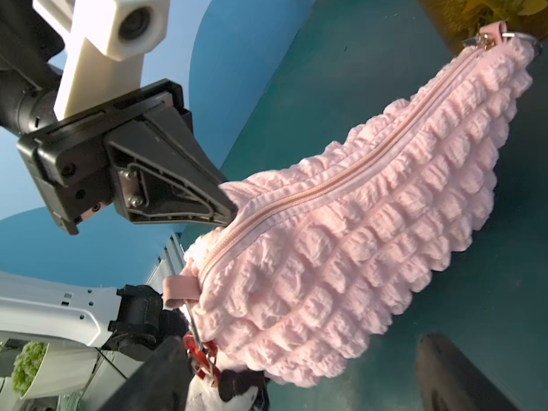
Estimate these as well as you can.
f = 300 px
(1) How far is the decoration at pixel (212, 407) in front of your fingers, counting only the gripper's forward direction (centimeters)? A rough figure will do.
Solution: Something like 7cm.
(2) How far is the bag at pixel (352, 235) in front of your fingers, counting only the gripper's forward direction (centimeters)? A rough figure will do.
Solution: Something like 10cm.
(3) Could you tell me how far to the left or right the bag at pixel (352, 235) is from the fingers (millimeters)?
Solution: That's 36mm to the right.
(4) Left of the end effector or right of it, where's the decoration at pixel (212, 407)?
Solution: My answer: left.
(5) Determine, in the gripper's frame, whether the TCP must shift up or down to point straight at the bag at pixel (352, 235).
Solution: In the end effector's frame, the vertical direction toward the bag at pixel (352, 235) is down.
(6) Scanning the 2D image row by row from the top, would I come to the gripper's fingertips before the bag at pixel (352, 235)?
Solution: No.
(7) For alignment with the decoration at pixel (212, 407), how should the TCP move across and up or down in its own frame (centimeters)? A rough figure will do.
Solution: It's 6cm to the left and 15cm down in the gripper's frame.
